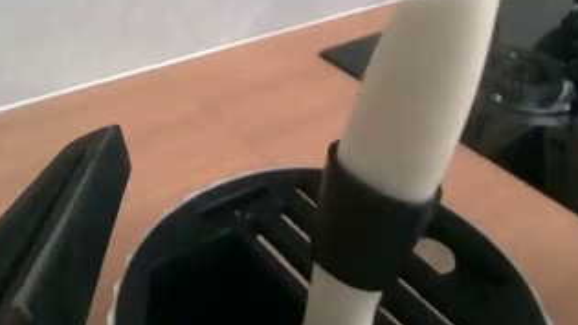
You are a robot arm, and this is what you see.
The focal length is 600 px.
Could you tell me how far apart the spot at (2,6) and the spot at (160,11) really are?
16.0 centimetres

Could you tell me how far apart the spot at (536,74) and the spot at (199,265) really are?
63.5 centimetres

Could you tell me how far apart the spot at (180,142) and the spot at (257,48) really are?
22.2 centimetres

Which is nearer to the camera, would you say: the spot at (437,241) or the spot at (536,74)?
the spot at (437,241)

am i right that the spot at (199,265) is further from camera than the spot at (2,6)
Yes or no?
no

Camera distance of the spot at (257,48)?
73.6 centimetres

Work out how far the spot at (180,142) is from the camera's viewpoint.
56.2 centimetres

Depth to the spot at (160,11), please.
63.0 centimetres

